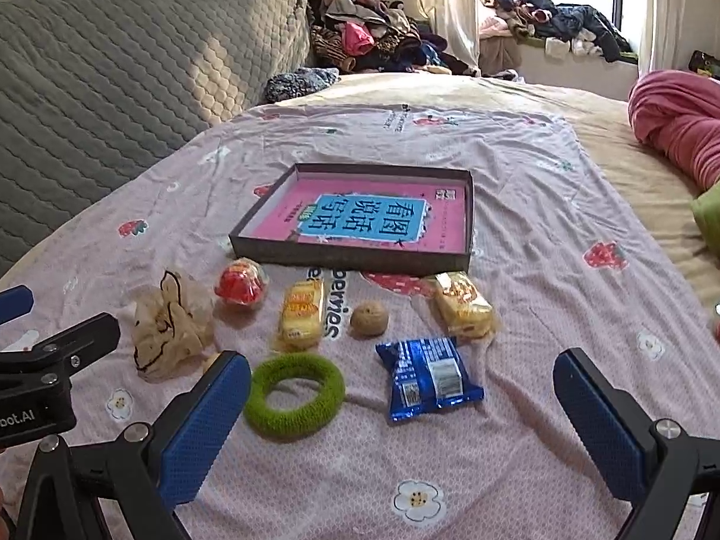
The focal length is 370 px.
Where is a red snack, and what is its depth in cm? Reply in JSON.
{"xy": [244, 283], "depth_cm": 33.1}
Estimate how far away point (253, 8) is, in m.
1.18
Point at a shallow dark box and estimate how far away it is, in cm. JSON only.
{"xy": [267, 251], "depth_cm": 42.9}
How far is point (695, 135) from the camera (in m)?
0.60
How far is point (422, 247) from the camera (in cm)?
45.1
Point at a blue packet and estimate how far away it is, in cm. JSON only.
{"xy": [429, 374], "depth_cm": 26.2}
